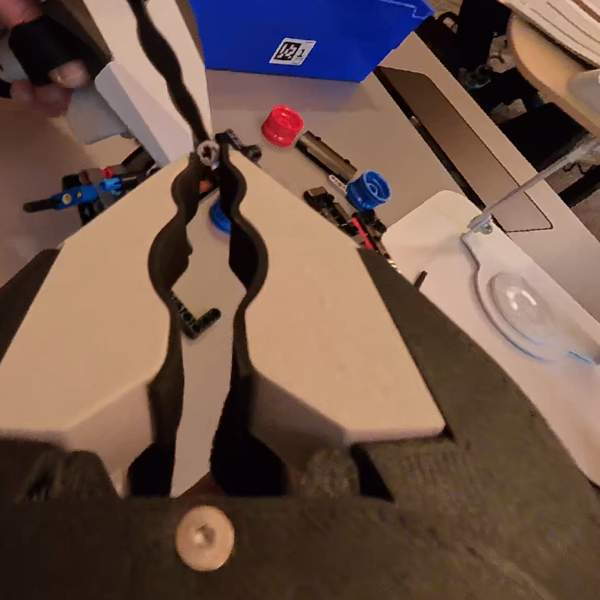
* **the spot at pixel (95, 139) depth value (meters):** 0.205
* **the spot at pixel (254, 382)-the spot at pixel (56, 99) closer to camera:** spot at pixel (254, 382)
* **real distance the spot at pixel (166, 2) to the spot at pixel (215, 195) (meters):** 0.147
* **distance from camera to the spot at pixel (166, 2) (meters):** 0.206
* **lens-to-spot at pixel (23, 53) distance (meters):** 0.173
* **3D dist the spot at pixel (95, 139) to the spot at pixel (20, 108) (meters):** 0.125
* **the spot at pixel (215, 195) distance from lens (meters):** 0.336
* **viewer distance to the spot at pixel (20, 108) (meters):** 0.276
